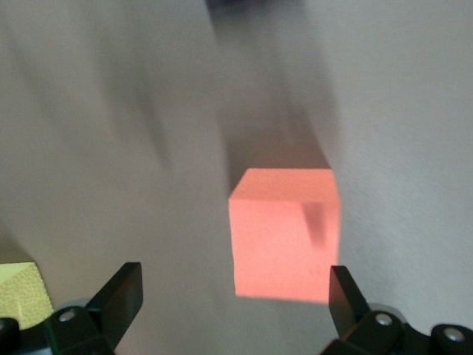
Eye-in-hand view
Operator: Set the gripper width for the orange block located at 285,210: how wide is it?
Robot: 5.9 centimeters
Operator: Looking at this photo, is the orange block located at 285,210 or the yellow block located at 19,293 farther from where the picture was taken?
Robot: The yellow block
Operator: How far is it from the yellow block located at 19,293 over to the orange block located at 285,210?
Robot: 25.1 centimeters
